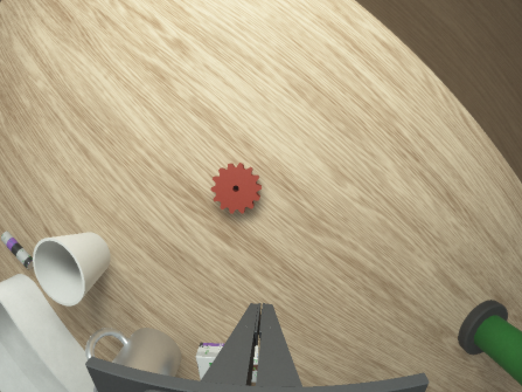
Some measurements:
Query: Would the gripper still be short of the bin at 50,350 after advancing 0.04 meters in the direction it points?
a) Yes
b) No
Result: a)
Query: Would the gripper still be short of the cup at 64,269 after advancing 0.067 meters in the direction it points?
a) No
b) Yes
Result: b)
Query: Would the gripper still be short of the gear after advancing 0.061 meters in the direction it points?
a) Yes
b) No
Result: a)
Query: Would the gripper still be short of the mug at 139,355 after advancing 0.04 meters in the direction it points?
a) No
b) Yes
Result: b)
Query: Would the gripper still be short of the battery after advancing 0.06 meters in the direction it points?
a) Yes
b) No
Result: a)
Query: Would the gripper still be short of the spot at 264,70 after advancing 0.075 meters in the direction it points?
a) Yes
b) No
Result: a)
